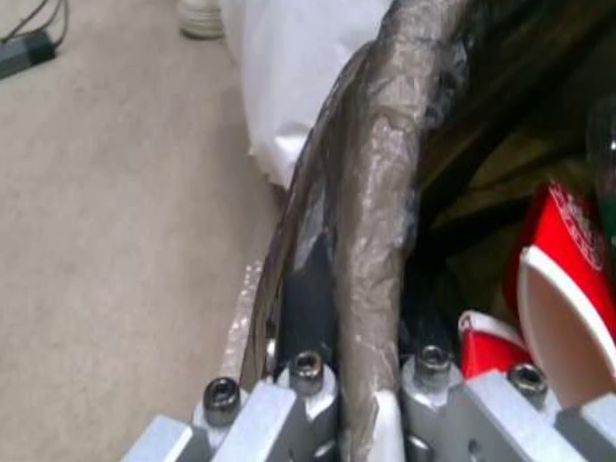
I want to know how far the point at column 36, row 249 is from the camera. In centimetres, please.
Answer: approx. 63.9 centimeters
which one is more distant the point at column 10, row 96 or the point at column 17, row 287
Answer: the point at column 10, row 96
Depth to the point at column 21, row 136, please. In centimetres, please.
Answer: approx. 77.3 centimeters
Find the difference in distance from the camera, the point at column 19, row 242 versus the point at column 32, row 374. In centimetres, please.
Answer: approx. 10.8 centimeters
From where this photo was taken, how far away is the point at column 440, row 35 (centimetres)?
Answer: approx. 12.1 centimeters
